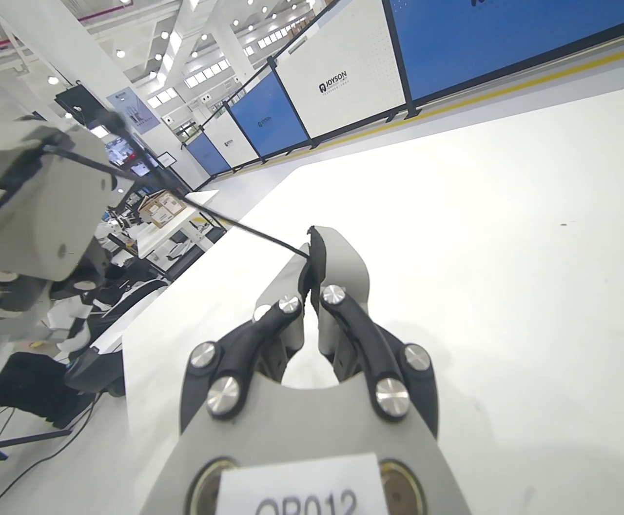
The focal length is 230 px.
between the white counter at <462, 253> and pixel <340, 204> which is further from camera -> pixel <340, 204>
In three-dimensional space, how far apart are pixel <446, 252> and pixel <151, 41>? In cm, please. Spell it out. -> six hundred ninety-three centimetres
Tell me how far into the scene pixel <326, 37> sits, measured from the camera. In cm, please. Spell it out. -> two hundred three centimetres
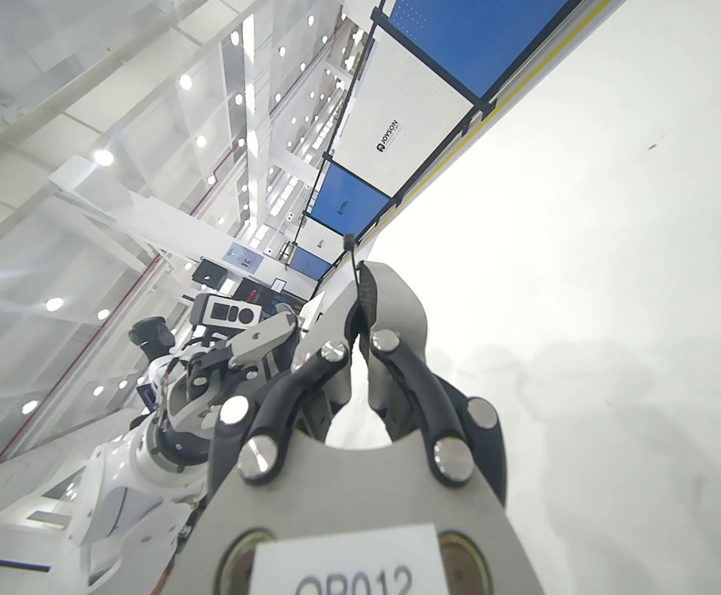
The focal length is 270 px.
between pixel <388, 214> and pixel <624, 61> which is further from camera -> pixel <388, 214>
In three-dimensional space, how far apart are pixel <624, 61> and pixel <433, 41>? In cm, please. Spell it out. -> two hundred eighteen centimetres
Tell me how far into the scene pixel <126, 276> sits, measured from the camera. In cm, please. Spell it out. -> four hundred ninety-eight centimetres
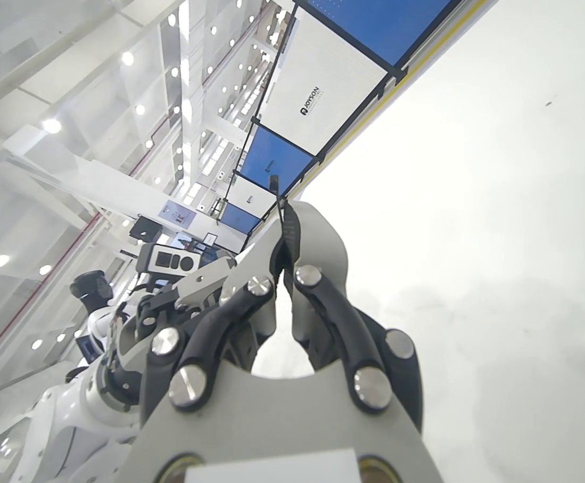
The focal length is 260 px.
between pixel <413, 158> and pixel <127, 248> which is further from camera -> pixel <127, 248>
In three-dimensional space, how far apart are pixel <48, 334> and pixel <413, 158>? In cm, please. Spell it out. -> seven hundred ninety-one centimetres
Tell me how far into the scene pixel <543, 247> sits, measured from the camera. In cm, please. Spell it out. -> fourteen centimetres
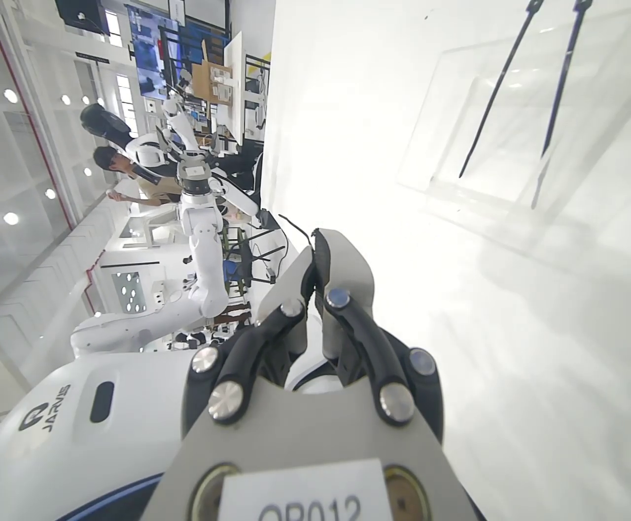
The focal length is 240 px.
between pixel <140, 441> and pixel <208, 295> which is further from camera -> pixel <208, 295>
In three-dimensional space, how far apart are pixel <99, 348> and pixel <208, 295>? In cm, please. Spell it out. -> twenty-seven centimetres
Tell me how far into the scene pixel <99, 348> sits, measured from the camera. In cm, please. Spell it out. -> fifty-one centimetres
